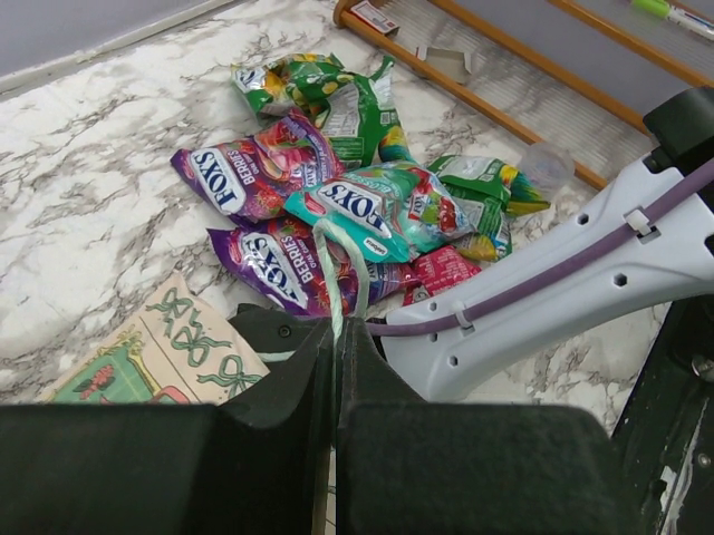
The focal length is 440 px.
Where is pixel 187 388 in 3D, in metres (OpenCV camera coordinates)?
(-0.083, 0.055, 0.208)

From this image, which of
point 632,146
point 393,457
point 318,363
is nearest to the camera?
point 393,457

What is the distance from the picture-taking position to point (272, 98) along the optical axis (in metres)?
0.470

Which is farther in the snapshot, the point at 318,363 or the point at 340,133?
the point at 340,133

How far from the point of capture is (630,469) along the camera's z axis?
39.1cm

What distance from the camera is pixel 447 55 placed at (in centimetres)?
63.9

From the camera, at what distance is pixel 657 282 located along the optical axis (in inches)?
7.24

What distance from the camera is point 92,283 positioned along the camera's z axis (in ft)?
1.285

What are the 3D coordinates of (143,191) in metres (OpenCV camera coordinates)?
(-0.225, -0.085, 0.449)

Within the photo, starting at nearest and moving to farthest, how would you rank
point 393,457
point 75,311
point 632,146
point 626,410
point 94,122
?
1. point 393,457
2. point 75,311
3. point 626,410
4. point 94,122
5. point 632,146

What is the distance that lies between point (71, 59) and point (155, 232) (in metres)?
0.286

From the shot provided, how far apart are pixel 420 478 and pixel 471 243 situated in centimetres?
42.3

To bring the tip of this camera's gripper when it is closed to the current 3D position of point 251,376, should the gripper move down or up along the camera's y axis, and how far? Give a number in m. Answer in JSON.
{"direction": "down", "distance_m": 0.029}

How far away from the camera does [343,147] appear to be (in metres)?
0.471

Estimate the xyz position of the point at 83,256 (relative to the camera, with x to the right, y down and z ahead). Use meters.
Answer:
(-0.258, -0.015, 0.402)

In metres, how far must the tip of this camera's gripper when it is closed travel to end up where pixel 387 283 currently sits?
0.263

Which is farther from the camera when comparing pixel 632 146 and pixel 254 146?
pixel 632 146

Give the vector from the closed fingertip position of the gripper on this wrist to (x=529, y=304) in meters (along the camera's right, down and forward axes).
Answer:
(0.091, -0.003, 0.068)

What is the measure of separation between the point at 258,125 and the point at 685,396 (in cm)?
54.9

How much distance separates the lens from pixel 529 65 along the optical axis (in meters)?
0.676

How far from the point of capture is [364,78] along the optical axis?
466 millimetres

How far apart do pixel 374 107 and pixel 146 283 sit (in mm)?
285

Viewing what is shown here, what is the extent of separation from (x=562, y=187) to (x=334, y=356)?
1.620 ft

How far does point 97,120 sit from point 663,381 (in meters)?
0.668

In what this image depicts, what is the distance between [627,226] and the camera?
190mm

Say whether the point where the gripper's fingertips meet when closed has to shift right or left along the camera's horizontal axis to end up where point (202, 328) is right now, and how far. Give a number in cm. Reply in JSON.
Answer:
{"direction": "left", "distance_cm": 7.5}

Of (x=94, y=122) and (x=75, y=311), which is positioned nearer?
(x=75, y=311)
